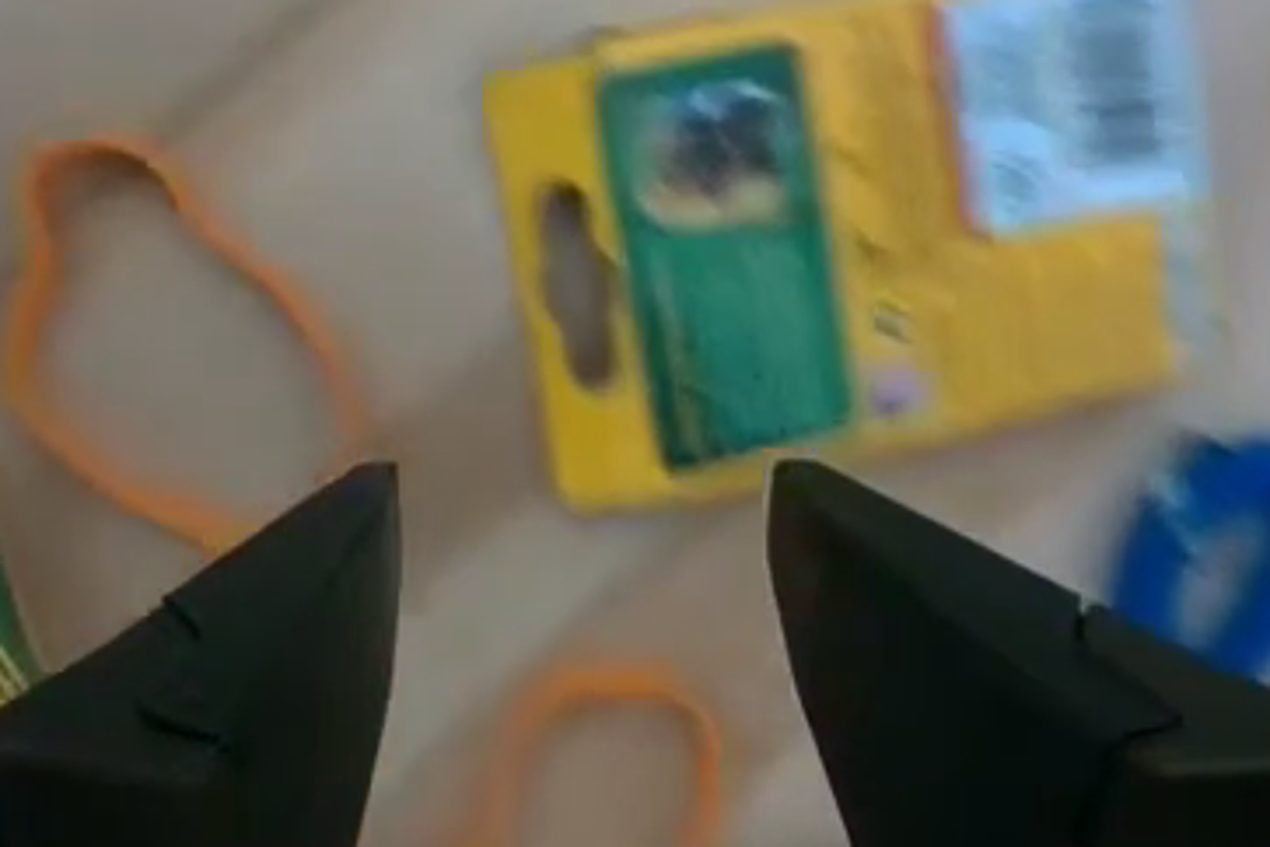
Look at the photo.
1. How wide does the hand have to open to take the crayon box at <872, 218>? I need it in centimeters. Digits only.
7.1
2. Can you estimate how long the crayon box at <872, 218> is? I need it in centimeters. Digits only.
11.5
